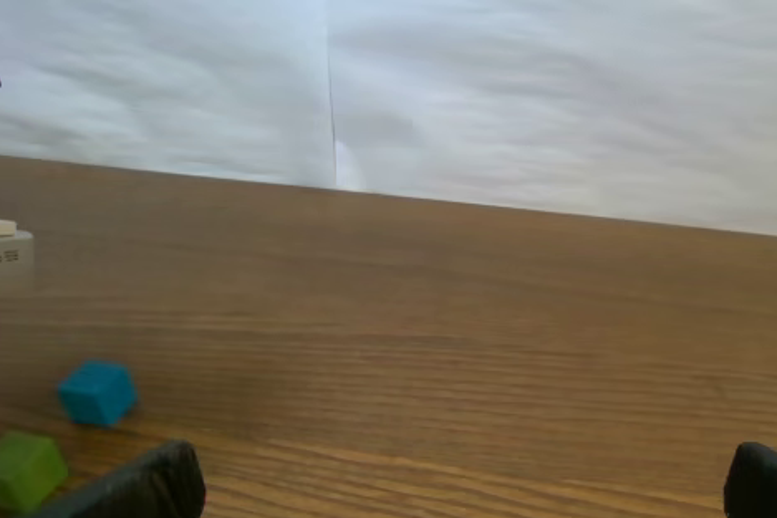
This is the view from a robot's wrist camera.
> Must the jaws be moved left so they line up with the green cube seen at (17, 469)?
A. No B. Yes
B.
> what's the side-to-side gap from the fingers to the blue cube seen at (96, 393)
A. right 216 millimetres B. left 216 millimetres
B.
> How far forward of the tool tip is the green cube seen at (17, 469), along the tool axis?
A. 113 millimetres B. 24 millimetres C. 52 millimetres D. 11 millimetres
A.
> Which way in the onboard image, up or down, gets the tool pointing at the green cube seen at (17, 469)?
A. up B. down
B.
